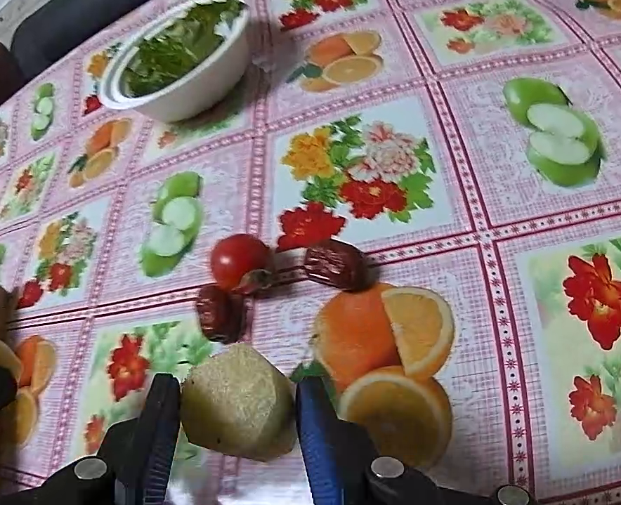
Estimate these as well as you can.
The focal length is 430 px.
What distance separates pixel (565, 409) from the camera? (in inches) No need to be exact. 5
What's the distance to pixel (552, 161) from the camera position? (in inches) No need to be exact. 8
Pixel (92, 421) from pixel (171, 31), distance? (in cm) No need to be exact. 29
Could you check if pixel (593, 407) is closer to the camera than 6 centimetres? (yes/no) No.
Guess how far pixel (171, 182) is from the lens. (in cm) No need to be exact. 31
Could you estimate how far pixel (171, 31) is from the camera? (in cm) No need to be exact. 30
